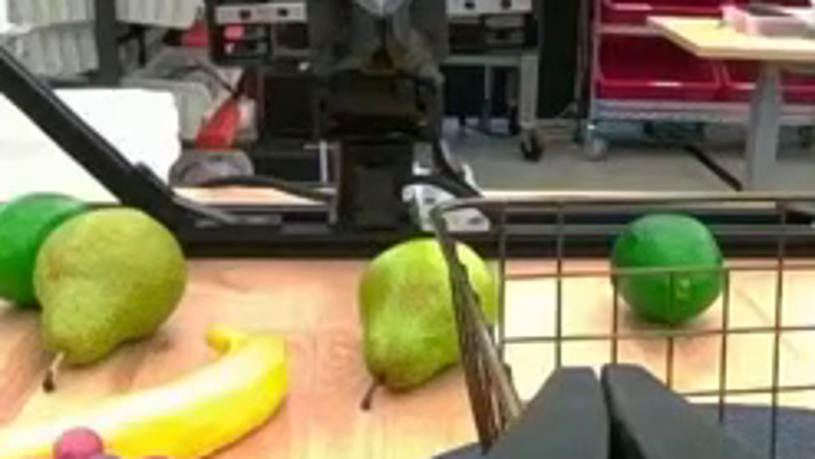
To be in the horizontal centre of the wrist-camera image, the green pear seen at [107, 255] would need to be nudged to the right.
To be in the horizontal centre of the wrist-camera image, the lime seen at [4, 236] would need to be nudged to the right.
